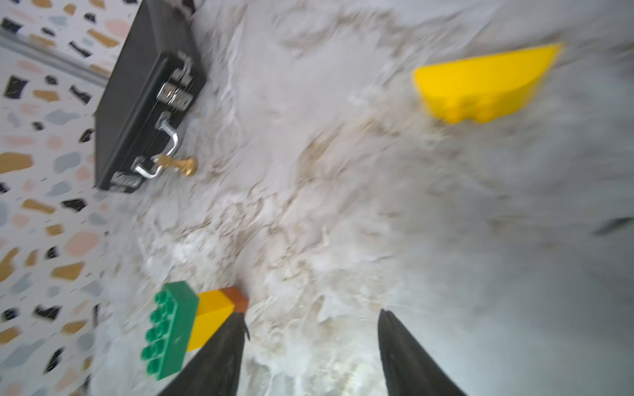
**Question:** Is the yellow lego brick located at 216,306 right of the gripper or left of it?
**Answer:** Left.

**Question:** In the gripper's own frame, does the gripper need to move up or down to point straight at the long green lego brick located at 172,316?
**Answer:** Down.

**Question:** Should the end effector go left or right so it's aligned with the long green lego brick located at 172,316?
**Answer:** Left.

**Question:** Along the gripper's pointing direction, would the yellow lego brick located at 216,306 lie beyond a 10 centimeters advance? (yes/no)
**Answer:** No.

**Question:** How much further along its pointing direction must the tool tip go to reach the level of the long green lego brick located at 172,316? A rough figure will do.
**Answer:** 5 centimeters.

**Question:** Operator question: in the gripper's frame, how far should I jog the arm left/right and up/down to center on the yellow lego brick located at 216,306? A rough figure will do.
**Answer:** 9 centimeters to the left; 10 centimeters down.

